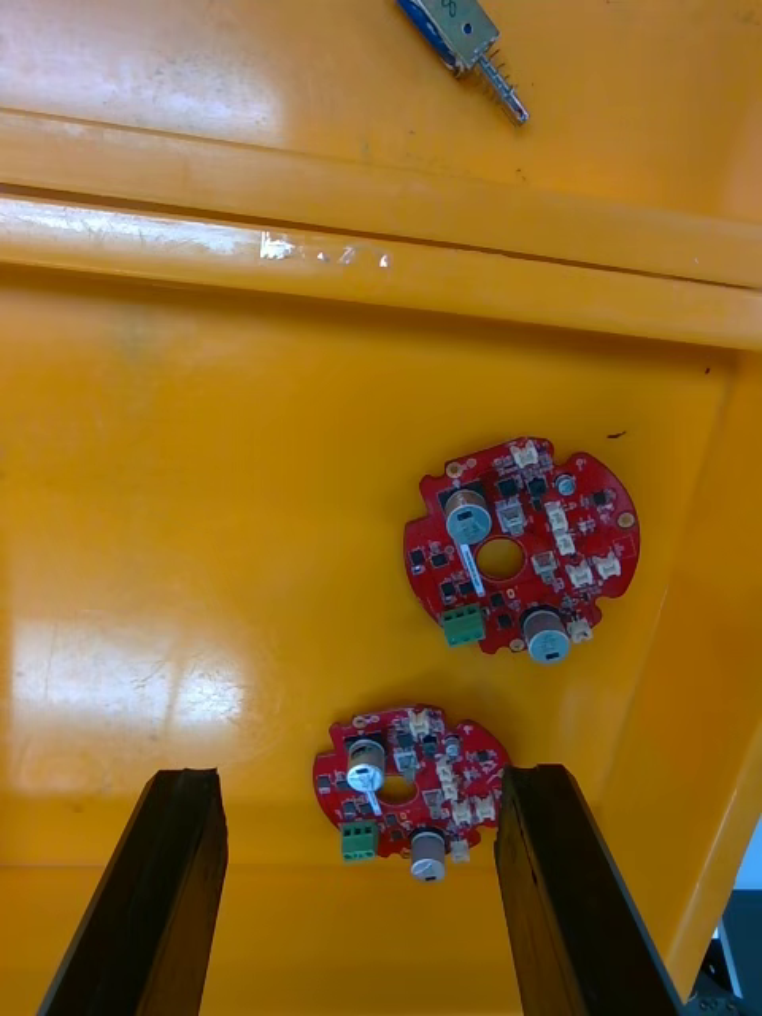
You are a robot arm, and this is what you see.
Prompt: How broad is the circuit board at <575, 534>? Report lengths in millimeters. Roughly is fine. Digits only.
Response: 92

